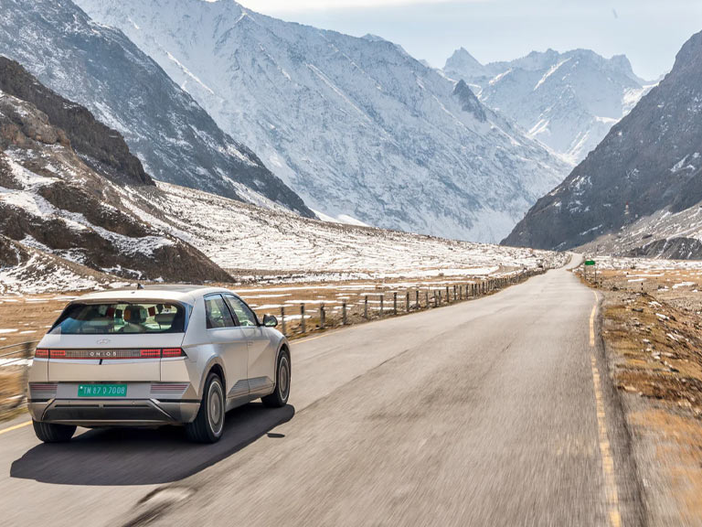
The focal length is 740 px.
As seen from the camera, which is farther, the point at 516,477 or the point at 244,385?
the point at 244,385

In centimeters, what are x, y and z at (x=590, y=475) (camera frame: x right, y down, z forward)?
(218, 192, 671)

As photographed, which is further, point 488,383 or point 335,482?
point 488,383

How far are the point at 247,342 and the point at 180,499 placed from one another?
3.31 meters

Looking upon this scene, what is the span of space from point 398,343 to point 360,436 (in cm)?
1025

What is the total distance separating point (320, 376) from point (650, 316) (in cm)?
1683

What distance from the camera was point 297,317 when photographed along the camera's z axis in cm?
3487

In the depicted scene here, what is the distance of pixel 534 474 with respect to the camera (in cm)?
680

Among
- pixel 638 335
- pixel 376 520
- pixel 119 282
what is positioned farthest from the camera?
pixel 119 282

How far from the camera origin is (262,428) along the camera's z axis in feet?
29.6

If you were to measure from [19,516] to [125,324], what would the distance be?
269cm

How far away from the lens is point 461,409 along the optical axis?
32.7 ft

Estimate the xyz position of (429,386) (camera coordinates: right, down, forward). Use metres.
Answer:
(1.26, 1.98, 11.92)

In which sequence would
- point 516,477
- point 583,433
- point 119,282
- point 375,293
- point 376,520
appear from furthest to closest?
1. point 119,282
2. point 375,293
3. point 583,433
4. point 516,477
5. point 376,520

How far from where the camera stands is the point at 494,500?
6.08 m

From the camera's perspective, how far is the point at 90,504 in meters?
6.11

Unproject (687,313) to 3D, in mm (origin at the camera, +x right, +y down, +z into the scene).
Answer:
(16065, 2380, 35270)

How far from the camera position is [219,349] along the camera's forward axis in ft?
27.6

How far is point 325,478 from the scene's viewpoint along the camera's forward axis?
677 cm

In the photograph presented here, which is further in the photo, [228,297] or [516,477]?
[228,297]

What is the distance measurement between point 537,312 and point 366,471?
78.9 feet

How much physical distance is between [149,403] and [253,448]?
1.23 metres

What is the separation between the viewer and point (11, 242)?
73.9m
